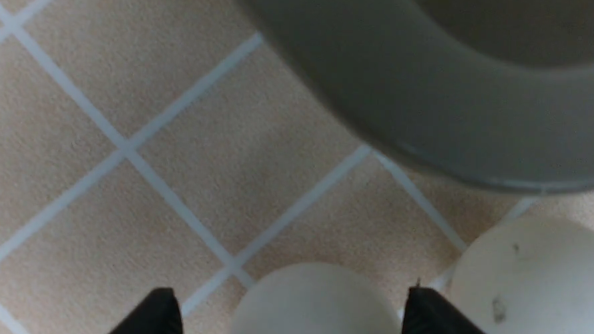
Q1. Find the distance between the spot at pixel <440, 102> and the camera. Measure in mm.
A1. 65 mm

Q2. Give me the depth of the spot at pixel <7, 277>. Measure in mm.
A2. 142 mm

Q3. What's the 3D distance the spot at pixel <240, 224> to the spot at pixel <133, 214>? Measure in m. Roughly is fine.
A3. 0.03 m

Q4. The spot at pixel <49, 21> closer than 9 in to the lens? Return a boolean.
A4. true

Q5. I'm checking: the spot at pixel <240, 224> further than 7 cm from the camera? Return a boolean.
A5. true

